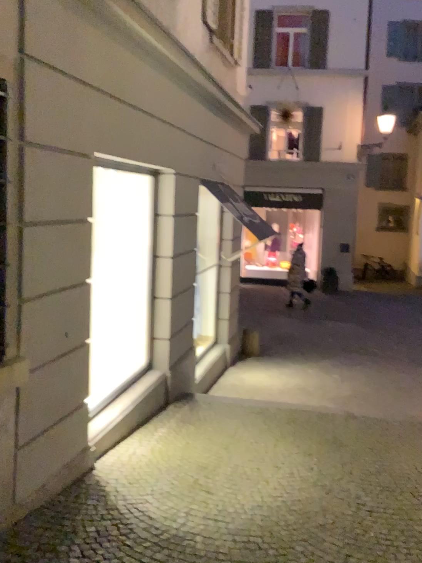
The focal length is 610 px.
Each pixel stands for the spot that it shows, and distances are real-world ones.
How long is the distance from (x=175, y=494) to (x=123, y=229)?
1.94 metres

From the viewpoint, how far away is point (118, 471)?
4.17 meters

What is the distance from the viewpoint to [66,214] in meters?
3.54

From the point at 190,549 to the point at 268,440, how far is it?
1.86 meters

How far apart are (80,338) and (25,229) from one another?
98 centimetres

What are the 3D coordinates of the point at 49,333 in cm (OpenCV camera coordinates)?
(-91, 29, 346)

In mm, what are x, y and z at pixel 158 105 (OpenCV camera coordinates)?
(-422, -1417, 4893)

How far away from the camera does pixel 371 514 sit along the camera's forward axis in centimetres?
382

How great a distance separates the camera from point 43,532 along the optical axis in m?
3.26

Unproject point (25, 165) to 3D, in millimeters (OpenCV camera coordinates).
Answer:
(-925, -578, 3064)

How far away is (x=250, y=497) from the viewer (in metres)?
3.97

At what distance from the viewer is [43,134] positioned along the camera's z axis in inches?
125

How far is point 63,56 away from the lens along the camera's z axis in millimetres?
3328

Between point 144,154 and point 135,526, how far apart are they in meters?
2.64

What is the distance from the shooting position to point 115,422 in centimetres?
479

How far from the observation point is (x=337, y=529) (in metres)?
3.61
